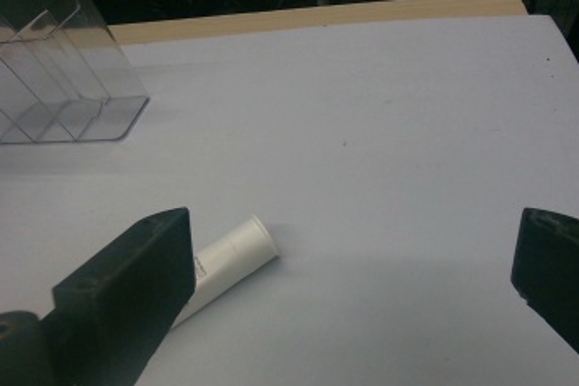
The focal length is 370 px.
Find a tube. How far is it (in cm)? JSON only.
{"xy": [232, 259], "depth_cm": 17.9}
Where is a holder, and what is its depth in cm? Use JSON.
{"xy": [56, 76], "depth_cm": 26.7}
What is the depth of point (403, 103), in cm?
26.3
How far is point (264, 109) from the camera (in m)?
0.285
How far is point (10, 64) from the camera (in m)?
0.249
